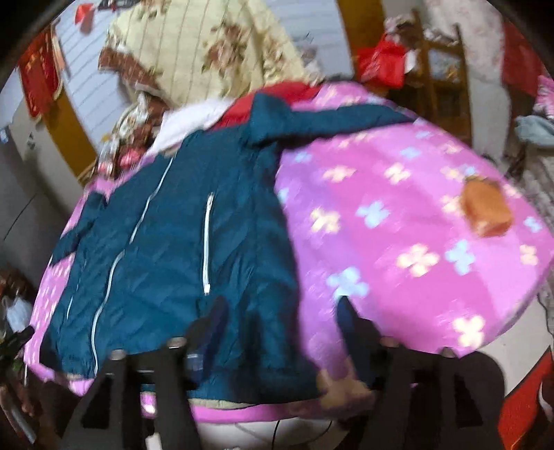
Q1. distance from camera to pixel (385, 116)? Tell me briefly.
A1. It's 15.4in away.

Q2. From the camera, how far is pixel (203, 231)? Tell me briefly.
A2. Estimated at 10.2in.

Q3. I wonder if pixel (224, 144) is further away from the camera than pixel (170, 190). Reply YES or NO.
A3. YES

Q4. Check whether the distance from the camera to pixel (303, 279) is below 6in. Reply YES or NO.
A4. NO

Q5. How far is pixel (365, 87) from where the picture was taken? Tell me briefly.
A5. Looks like 34.7in.

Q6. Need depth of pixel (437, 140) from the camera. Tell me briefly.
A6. Looks like 12.4in.

